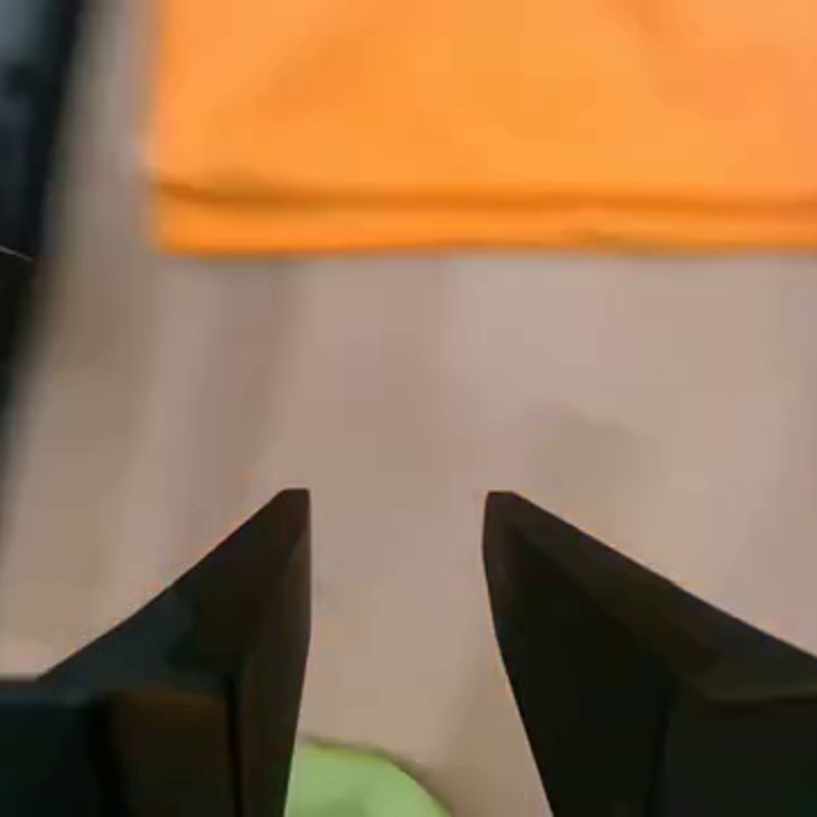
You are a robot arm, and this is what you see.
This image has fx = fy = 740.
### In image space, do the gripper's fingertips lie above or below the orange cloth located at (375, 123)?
below

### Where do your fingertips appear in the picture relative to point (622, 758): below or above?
above

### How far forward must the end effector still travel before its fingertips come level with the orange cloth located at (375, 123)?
0.183 m

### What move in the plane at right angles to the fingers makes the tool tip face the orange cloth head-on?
left by 0.000 m, up by 0.059 m

